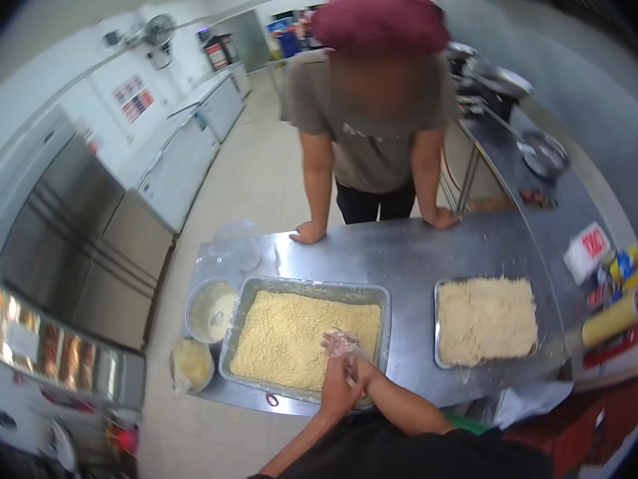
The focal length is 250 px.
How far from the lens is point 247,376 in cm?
62.1

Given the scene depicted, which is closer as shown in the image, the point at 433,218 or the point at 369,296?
the point at 369,296

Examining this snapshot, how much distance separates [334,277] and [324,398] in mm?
467

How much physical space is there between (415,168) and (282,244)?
1.927 ft

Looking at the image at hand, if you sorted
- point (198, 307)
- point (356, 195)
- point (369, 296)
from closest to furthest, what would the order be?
point (369, 296) < point (198, 307) < point (356, 195)

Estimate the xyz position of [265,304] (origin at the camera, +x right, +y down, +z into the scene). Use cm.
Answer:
(-17.4, 21.1, 76.4)

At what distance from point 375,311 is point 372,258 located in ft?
0.733

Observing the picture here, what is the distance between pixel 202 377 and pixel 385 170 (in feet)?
3.014

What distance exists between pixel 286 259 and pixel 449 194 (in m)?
1.498

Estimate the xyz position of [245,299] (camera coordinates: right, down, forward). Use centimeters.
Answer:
(-23.1, 18.9, 73.5)

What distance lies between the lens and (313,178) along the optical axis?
2.442ft

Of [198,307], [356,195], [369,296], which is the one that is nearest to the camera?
[369,296]

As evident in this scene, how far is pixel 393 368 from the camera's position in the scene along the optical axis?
2.170 feet

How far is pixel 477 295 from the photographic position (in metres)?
0.613

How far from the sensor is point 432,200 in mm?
770

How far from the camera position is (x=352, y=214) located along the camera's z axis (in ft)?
4.138

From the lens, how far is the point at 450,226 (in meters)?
0.859

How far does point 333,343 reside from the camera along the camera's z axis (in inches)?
24.34

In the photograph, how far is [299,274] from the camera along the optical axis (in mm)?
897

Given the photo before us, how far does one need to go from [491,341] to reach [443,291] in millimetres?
230

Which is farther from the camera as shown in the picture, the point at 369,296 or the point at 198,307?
the point at 198,307

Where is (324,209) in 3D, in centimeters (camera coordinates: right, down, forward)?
(2.0, -10.4, 85.7)

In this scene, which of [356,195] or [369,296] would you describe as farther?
[356,195]
